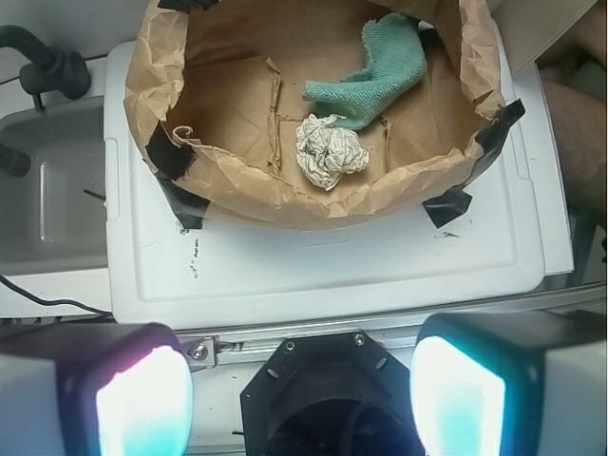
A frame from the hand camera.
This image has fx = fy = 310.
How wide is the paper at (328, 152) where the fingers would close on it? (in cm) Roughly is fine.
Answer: Approx. 6 cm.
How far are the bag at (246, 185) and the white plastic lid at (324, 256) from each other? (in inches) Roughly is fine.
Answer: Approx. 6 in.
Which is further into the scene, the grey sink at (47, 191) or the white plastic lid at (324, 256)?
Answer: The grey sink.
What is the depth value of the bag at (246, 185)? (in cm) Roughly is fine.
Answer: Approx. 17 cm.
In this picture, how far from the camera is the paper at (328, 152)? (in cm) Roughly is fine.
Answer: Approx. 27 cm.
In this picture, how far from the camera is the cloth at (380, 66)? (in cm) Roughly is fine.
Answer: Approx. 28 cm.
